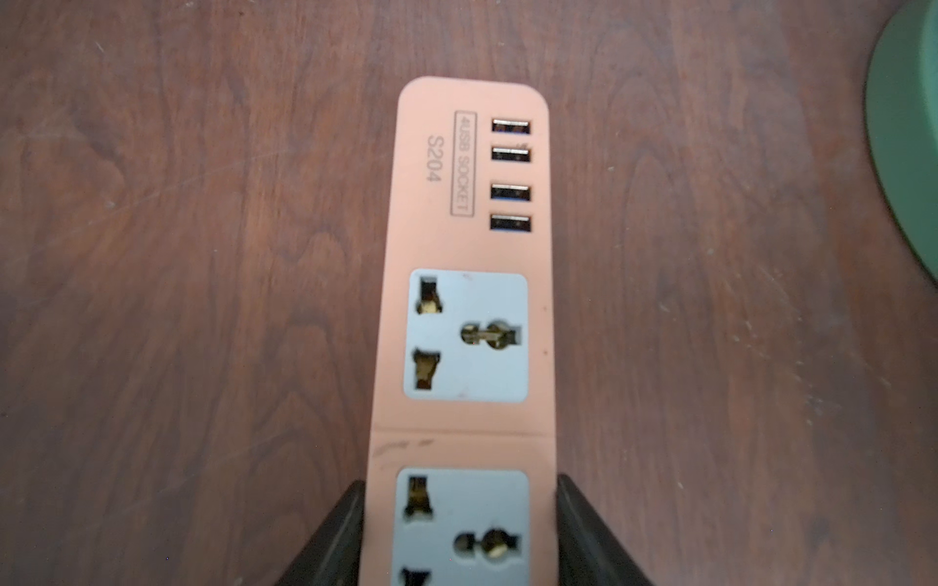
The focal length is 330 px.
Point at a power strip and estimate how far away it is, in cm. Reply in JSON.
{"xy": [460, 507], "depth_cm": 8.6}
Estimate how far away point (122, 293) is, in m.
0.114
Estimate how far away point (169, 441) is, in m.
0.106
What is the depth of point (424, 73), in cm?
14.0
